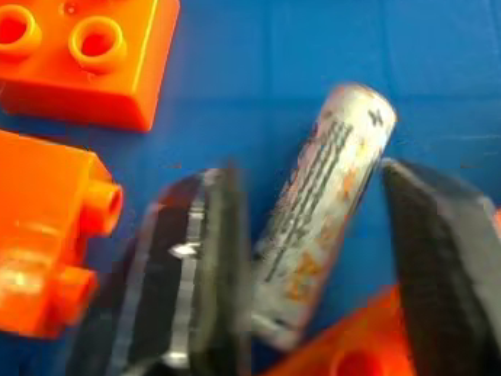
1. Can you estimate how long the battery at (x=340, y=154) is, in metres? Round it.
0.05 metres
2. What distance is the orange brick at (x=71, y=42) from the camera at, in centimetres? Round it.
10 centimetres
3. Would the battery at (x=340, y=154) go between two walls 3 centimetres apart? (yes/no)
Yes
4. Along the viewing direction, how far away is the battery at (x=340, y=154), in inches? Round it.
4 inches
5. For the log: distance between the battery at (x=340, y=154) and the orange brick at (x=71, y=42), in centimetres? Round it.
5 centimetres
